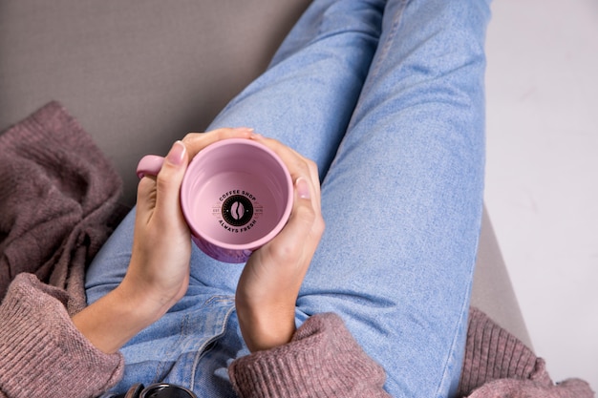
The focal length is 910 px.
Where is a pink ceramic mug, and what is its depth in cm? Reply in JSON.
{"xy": [232, 198], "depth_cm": 72.2}
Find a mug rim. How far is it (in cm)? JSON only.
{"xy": [254, 241], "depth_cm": 64.6}
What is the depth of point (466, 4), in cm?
92.7
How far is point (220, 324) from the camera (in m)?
0.763
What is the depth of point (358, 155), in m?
0.865
